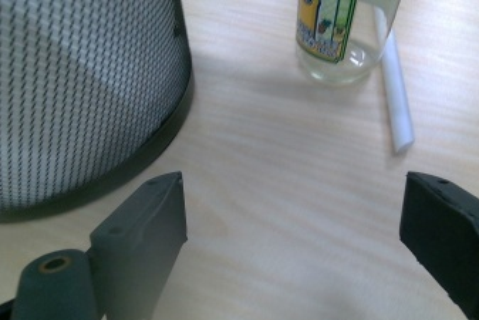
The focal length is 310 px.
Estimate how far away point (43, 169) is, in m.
0.15
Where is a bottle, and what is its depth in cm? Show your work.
Pixel: (338, 43)
Endpoints: (297, 41), (384, 41)
Span in pixels = 384 - 297 = 87 px
True span ≈ 5.7 cm
Depth = focal length * true span / span in pixels = 310 * 5.7 / 87 = 20.3 cm
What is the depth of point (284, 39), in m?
0.25
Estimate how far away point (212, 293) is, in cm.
14.7
